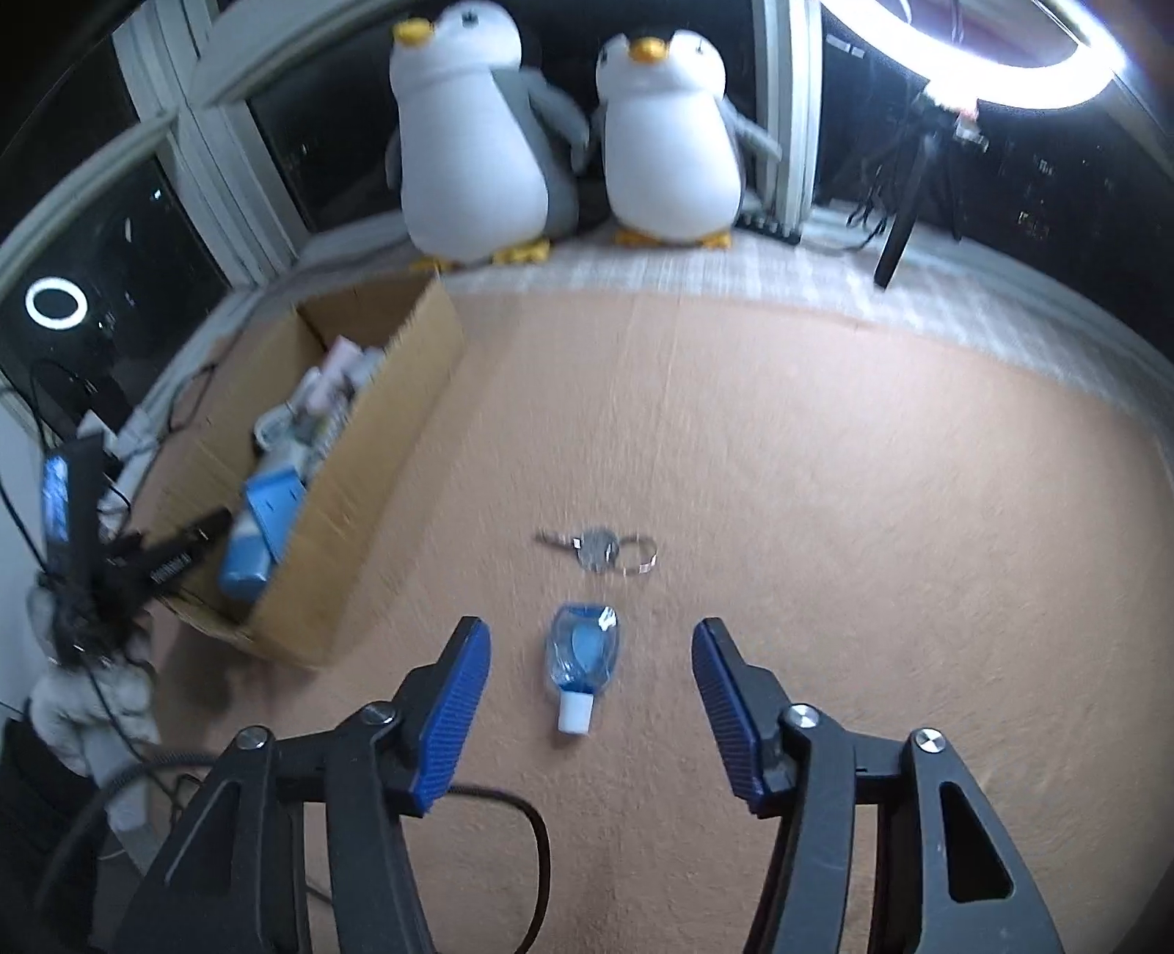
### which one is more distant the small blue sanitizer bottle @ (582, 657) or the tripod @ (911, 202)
the tripod

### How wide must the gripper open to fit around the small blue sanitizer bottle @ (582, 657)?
28 millimeters

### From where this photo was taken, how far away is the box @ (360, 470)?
217 millimeters

